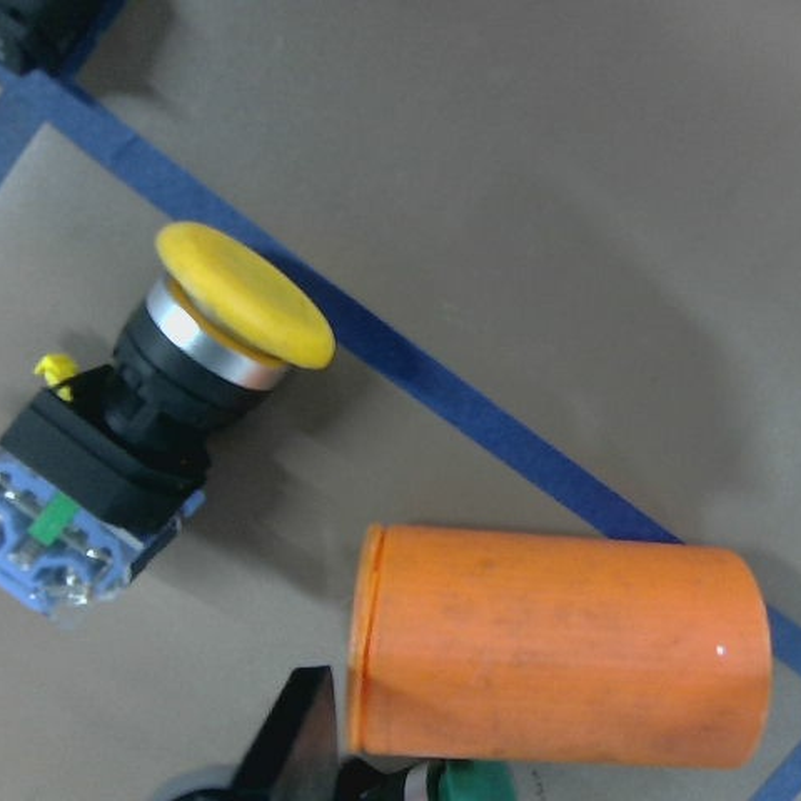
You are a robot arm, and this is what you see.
- Find the gripper-frame vertical offset from the pointing axis to the yellow button. A rough figure will do.
- up: 0.08 m
- The gripper must shift which way to line up with the smooth orange plastic cylinder, left or right?
- left
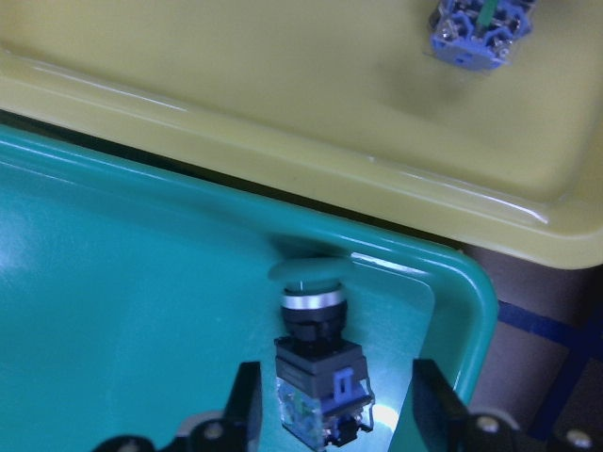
- Find the gripper-frame vertical offset from the pointing axis to the shallow yellow plastic tray at pixel column 317, row 99. A rough figure will do.
- up: 0.11 m
- The gripper must shift which way to line up with the shallow green plastic tray at pixel column 138, row 296, left or right?
- left
